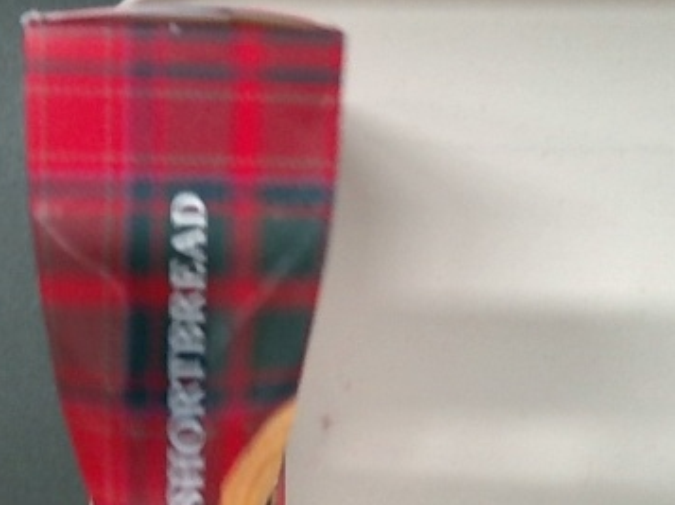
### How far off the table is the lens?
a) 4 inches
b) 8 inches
b

